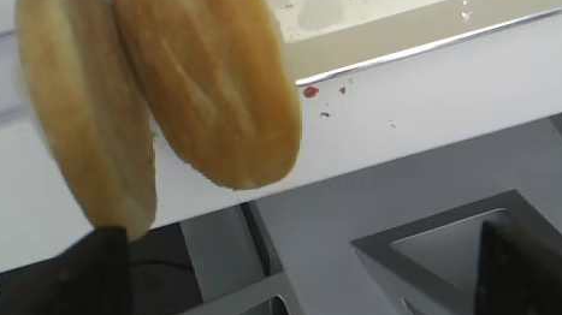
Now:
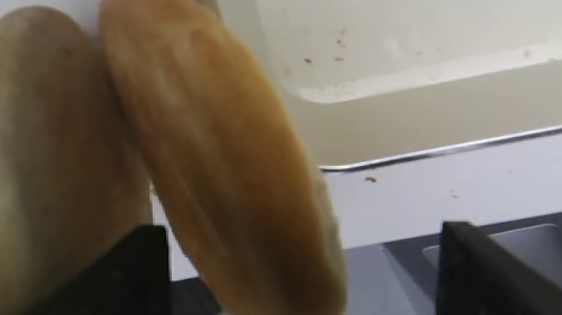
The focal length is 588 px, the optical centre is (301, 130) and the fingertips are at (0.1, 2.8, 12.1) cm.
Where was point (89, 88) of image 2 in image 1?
[103, 15]
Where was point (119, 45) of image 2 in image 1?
out of view
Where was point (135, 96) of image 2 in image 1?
[140, 7]
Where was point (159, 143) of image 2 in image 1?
[159, 40]
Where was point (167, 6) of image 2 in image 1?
out of view
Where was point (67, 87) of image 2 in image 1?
[91, 9]
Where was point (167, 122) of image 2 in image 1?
[167, 8]
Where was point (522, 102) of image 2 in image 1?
[430, 25]
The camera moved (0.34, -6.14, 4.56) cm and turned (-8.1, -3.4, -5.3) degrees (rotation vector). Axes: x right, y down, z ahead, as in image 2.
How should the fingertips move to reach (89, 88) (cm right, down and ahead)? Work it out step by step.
Match in image 1: (103, 15)
Lens distortion: small
With the camera's turn undone = (103, 15) rotated by (8.1, 3.4, 5.3) degrees = (149, -88)
Disparity in y = -88 − 88 = -176 px
Pixels from centre = -88 − 130 = -218 px
Depth = (focal length × move down − pixels from centre × move ahead) ÷ disparity = (588 × (-6.14) − (-218) × 4.56) ÷ (-176) = (-3610.32 − (-994.08)) ÷ (-176) = -2616.24 ÷ (-176) = 14.9 cm
Right of the camera = (x − centre x) × depth ÷ focal length = (89 − 301) × 14.9 ÷ 588 = -5.4 cm
Down from the camera = (y − centre y) × depth ÷ focal length = (88 − 130) × 14.9 ÷ 588 = -1.1 cm
From the fingertips = (right, down, depth) − fingertips = (-5.4, -1.1, 14.9) − (0.1, 2.8, 12.1) = (-5.5, -3.9, 2.8) cm
Between the fingers? no
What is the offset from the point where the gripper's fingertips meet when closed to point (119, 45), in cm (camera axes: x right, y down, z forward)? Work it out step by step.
Match in image 1: out of view, so can't triangulate
Depth ≈ 12.3 cm
Right of the camera = (x − centre x) × depth ÷ focal length = (119 − 301) × 12.3 ÷ 588 = -3.8 cm
Down from the camera = (y − centre y) × depth ÷ focal length = (45 − 130) × 12.3 ÷ 588 = -1.8 cm
From the fingertips = (right, down, depth) − fingertips = (-3.8, -1.8, 12.3) − (0.1, 2.8, 12.1) = (-3.9, -4.6, 0.2) cm
Between the fingers? no
